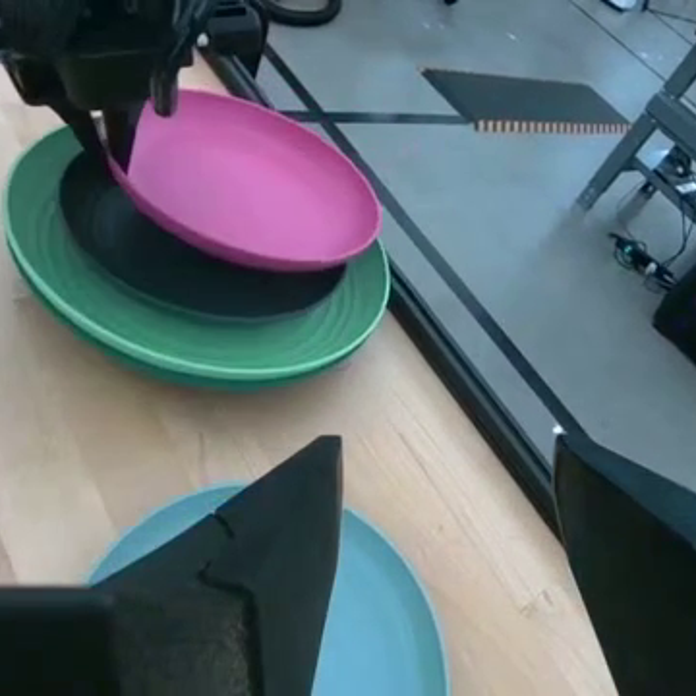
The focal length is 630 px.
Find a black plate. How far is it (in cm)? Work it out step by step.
Location: (213, 289)
Edge pixels: (61, 199), (306, 309)
Apparent size = √((306 - 61)² + (309 - 199)²) = 269 px
Physical size ≈ 16.3 cm
Depth = focal length × physical size / apparent size = 630 × 16.3 / 269 = 38.2 cm
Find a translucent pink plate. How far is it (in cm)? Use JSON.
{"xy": [238, 180], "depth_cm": 47.4}
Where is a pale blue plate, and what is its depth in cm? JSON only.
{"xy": [379, 658], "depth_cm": 32.4}
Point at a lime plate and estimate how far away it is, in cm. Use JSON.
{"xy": [105, 306], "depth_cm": 36.3}
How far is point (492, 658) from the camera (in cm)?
35.4
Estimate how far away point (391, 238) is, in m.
2.06
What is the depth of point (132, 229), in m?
0.40
